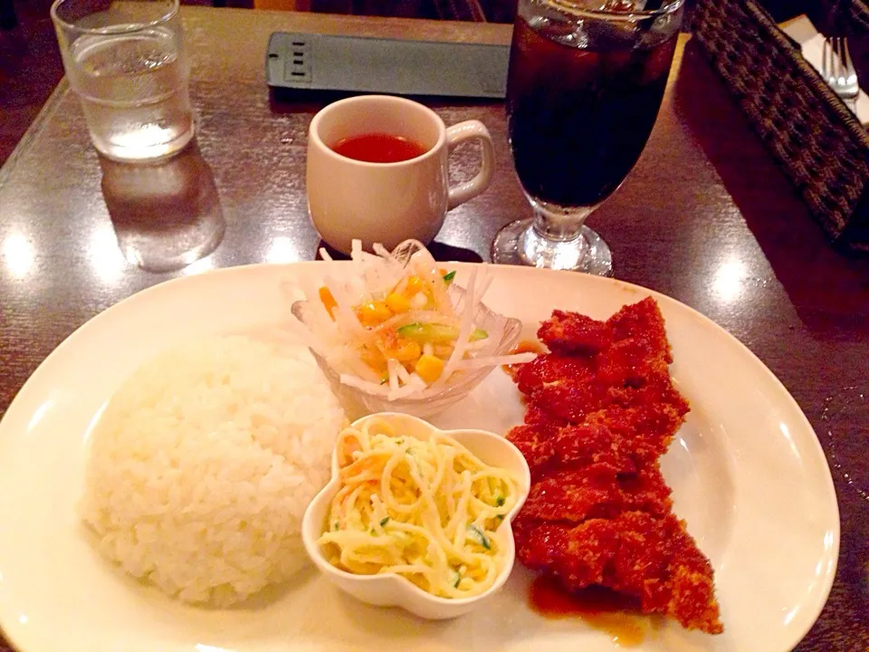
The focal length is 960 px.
**Give me the depth of the fork at (840, 70). Report lengths in cm. Format: JSON**
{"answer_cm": 64.5}

**which one closer to camera, the white ceramic mug at (386, 184) or the breaded chicken cutlet at (608, 466)? Format: JSON**
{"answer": "breaded chicken cutlet"}

**i need the depth for the mound of white rice at (211, 467)
Report lengths in cm. Format: JSON**
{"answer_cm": 40.2}

